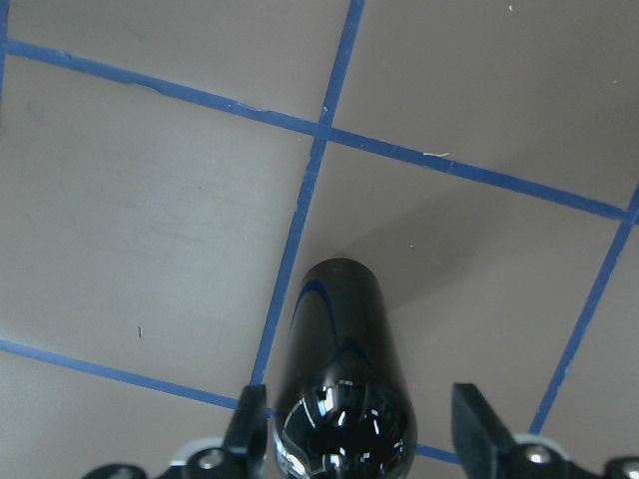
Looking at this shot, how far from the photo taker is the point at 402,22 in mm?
320

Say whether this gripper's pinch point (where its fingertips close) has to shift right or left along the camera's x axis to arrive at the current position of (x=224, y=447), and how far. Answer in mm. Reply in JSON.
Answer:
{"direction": "left", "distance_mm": 37}

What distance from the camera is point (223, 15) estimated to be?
32.2cm

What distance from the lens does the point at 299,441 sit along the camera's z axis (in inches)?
7.52

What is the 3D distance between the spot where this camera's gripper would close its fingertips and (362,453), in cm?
4.0

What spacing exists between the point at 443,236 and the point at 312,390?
0.20 meters

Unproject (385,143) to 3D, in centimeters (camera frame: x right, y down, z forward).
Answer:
(4.6, -7.0, 34.0)

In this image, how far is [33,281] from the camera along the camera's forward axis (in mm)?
373

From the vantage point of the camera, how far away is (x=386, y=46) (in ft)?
1.06

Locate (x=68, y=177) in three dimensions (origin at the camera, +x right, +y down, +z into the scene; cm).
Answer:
(-19.5, -4.7, 35.2)

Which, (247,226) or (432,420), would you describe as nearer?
(247,226)

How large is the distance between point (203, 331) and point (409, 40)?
27.4cm

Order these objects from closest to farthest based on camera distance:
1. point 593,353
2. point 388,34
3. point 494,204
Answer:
point 388,34 < point 494,204 < point 593,353

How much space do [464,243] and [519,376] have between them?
4.92 inches

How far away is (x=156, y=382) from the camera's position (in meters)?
0.39

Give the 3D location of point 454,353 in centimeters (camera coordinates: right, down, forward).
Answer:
(10.7, 9.4, 37.8)

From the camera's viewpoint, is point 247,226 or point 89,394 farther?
point 89,394

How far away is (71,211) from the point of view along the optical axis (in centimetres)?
35.8

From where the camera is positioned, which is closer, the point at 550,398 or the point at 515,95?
the point at 515,95

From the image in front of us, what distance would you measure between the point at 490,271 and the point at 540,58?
0.16m

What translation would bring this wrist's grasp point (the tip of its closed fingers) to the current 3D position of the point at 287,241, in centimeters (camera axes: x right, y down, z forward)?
(-4.0, -5.6, 19.9)

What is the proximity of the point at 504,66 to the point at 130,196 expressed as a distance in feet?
0.96

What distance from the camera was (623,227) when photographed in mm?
350

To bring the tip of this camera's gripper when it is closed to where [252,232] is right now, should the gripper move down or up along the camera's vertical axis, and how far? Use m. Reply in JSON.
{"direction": "up", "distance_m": 0.064}

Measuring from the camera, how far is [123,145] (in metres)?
0.34

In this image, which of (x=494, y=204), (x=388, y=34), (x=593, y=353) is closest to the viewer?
(x=388, y=34)

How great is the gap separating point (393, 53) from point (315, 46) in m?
0.06
